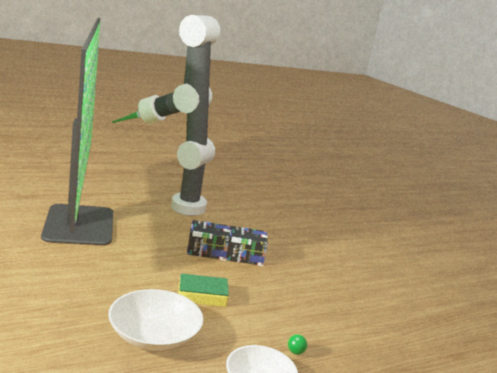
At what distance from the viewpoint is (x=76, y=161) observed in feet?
3.542

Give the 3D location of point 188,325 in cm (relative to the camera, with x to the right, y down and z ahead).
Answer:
(-11.9, 27.6, 109.0)

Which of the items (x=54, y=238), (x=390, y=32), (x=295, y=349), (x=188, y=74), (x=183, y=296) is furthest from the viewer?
(x=390, y=32)

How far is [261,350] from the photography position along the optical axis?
41.09 inches

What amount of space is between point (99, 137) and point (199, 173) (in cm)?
73.9

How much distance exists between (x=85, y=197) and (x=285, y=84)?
2.775 meters

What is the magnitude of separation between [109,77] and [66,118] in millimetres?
1027

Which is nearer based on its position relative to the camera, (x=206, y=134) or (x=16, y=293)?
(x=16, y=293)

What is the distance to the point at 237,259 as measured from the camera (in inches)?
55.26

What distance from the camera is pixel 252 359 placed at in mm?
1035

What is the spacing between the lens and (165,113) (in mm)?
1600

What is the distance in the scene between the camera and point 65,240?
4.408 feet

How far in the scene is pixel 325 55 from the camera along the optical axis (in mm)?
5256

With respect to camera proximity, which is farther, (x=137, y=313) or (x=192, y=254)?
(x=192, y=254)

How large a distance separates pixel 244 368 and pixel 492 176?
6.712ft

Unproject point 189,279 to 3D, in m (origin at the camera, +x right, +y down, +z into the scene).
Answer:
(-0.132, 0.206, 1.226)

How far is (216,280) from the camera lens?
4.078 ft
